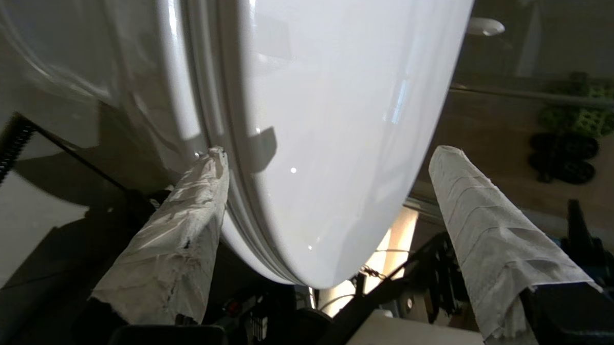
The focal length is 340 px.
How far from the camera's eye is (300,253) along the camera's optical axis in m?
0.228

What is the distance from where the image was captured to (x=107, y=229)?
570 mm

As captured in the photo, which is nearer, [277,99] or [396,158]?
[277,99]

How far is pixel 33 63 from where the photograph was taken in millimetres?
447

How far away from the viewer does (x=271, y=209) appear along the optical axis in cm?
19.0

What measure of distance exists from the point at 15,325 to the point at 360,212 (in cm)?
57.2

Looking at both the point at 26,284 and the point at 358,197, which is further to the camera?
the point at 26,284

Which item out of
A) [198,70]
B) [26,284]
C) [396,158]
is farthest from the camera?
[26,284]

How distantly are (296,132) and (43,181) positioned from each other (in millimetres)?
483

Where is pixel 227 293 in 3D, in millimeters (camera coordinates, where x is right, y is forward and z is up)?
(-120, 490, -182)

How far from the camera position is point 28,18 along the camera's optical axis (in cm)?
43.3

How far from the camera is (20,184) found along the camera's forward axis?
45.7 centimetres

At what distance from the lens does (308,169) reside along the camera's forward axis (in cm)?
21.1

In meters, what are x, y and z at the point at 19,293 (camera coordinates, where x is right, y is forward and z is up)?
(-0.440, 0.489, -0.185)

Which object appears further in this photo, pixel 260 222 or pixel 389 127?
pixel 389 127

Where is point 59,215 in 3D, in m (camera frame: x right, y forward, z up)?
(-0.389, 0.506, -0.067)

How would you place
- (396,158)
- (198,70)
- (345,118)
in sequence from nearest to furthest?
(198,70) → (345,118) → (396,158)

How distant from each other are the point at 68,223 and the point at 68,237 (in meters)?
0.025

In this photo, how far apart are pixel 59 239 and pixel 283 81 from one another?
0.539 metres

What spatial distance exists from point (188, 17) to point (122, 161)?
1.640 feet

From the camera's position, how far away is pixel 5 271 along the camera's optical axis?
46.8 cm

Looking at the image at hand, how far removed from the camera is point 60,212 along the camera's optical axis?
506 mm

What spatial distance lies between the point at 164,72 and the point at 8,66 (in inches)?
17.31
